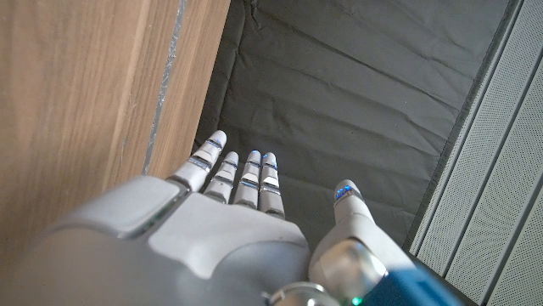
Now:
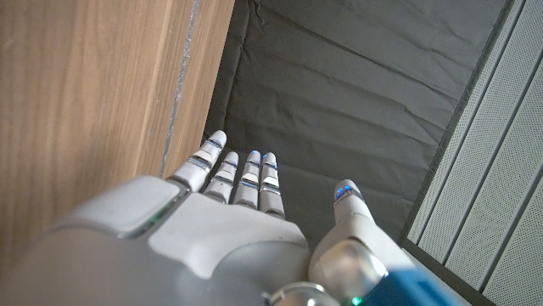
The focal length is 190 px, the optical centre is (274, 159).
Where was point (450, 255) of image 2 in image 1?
[451, 267]
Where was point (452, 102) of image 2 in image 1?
[453, 111]
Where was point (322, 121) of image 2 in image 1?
[321, 130]
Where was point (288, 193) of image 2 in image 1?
[286, 204]
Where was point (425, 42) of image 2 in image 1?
[426, 50]
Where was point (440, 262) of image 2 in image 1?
[440, 274]
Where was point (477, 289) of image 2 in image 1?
[479, 304]
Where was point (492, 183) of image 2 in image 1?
[491, 193]
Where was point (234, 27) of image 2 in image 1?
[229, 30]
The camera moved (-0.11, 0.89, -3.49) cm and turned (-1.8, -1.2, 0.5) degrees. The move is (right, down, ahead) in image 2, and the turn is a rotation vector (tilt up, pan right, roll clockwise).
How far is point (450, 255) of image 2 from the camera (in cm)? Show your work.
Match in image 1: (451, 267)
Lens distortion: small, but non-square pixels can throw off triangulation
Depth by eye ~ 117.3 cm
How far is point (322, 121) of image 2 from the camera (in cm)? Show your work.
Match in image 1: (321, 130)
Lens distortion: small
With the camera's turn undone = (321, 130) rotated by (1.8, 1.2, -0.5) degrees = (325, 123)
Shift in x = 325 - 322 = 3 px, too small to triangulate
Depth by eye ~ 61.5 cm
